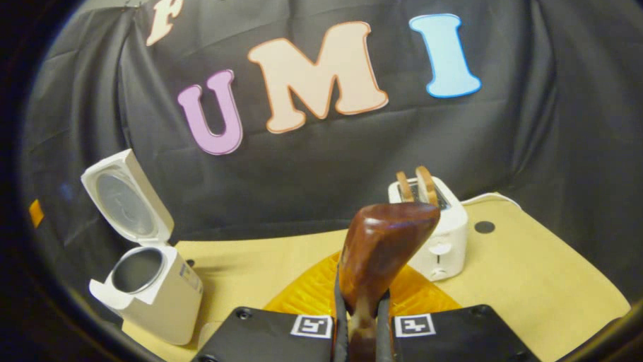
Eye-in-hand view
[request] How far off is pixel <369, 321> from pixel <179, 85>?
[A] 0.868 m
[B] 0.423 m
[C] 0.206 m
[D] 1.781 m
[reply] A
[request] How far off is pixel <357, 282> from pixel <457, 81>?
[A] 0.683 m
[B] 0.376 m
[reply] A
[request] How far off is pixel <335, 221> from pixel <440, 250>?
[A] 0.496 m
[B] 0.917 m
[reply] A
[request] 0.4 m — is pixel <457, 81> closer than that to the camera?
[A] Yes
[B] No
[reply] B
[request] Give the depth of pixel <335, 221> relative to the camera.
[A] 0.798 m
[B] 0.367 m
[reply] A
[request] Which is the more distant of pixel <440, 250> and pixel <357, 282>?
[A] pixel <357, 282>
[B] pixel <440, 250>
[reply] B
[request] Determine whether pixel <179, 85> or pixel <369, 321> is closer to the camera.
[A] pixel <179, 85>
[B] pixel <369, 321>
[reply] B
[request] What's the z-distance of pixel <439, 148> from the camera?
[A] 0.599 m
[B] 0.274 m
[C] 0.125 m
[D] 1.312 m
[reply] A
